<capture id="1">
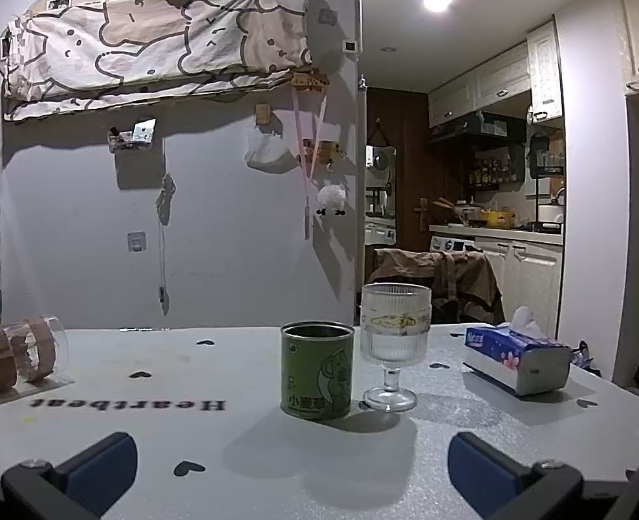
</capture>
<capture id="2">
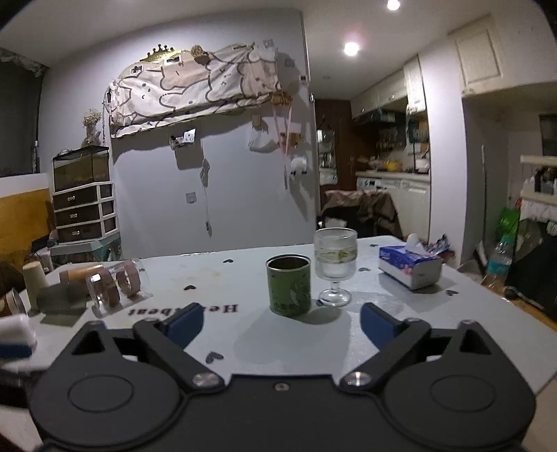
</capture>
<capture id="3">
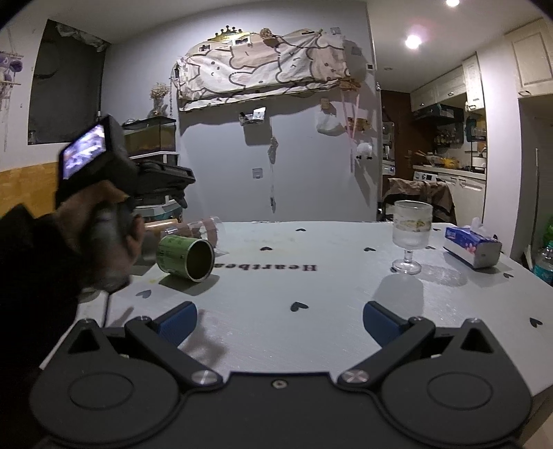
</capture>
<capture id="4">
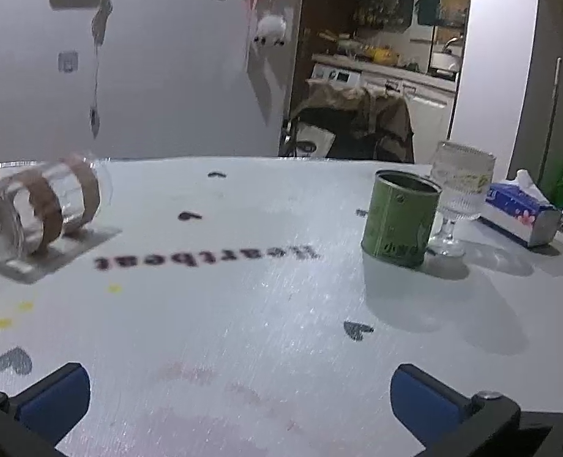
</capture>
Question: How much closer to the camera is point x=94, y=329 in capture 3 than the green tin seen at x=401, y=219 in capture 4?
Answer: 38 cm

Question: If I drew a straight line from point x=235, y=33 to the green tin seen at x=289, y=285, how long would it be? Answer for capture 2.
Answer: ~142 cm

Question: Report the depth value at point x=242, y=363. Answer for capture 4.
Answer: ~29 cm

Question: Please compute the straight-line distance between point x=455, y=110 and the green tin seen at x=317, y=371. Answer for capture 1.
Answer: ~314 cm

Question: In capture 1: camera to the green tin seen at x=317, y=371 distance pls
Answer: ~44 cm

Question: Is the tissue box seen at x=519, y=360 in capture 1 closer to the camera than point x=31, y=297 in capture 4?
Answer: No

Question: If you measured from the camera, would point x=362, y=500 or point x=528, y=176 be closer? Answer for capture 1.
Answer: Point x=362, y=500

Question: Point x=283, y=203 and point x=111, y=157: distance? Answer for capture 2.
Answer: ~102 cm

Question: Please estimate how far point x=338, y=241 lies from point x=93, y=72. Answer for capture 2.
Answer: ~172 cm

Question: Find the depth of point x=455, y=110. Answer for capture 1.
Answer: ~320 cm

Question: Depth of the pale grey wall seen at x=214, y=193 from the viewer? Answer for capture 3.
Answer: ~141 cm

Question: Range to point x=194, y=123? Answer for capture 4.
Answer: ~131 cm

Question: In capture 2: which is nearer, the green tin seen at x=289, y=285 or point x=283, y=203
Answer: The green tin seen at x=289, y=285

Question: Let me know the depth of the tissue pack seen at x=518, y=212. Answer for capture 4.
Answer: ~57 cm

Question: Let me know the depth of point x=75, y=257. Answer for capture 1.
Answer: ~132 cm

